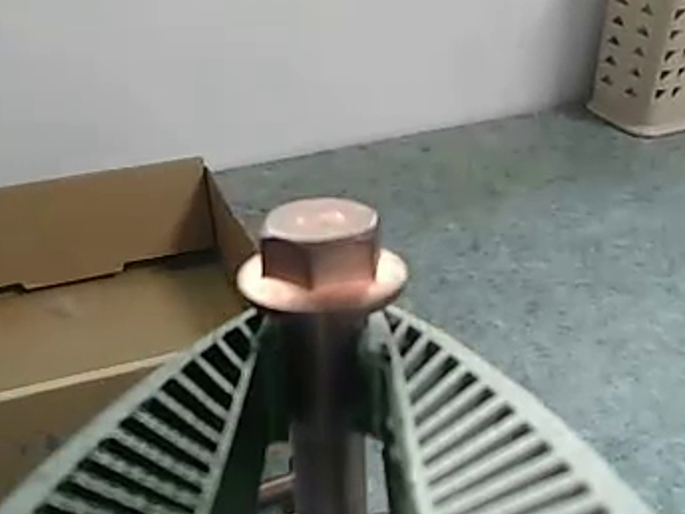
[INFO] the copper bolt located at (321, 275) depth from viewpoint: 12 cm
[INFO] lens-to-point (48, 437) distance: 34 cm
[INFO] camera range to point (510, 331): 46 cm
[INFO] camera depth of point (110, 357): 42 cm
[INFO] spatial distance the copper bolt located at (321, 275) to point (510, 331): 36 cm
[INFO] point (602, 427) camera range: 41 cm
